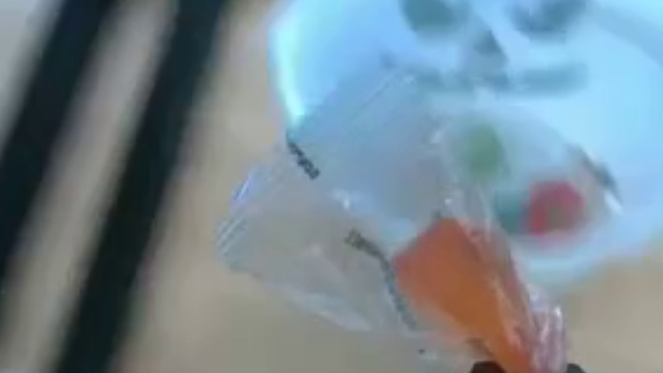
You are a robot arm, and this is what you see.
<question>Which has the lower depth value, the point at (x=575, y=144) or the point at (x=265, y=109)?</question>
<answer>The point at (x=575, y=144).</answer>
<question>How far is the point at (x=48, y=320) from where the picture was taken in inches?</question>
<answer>13.5 inches.</answer>
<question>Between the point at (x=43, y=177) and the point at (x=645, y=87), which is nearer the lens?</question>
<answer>The point at (x=645, y=87).</answer>
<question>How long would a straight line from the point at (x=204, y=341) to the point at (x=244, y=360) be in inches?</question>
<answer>0.8 inches.</answer>
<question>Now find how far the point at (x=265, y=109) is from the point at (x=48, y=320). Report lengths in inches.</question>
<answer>5.3 inches.</answer>
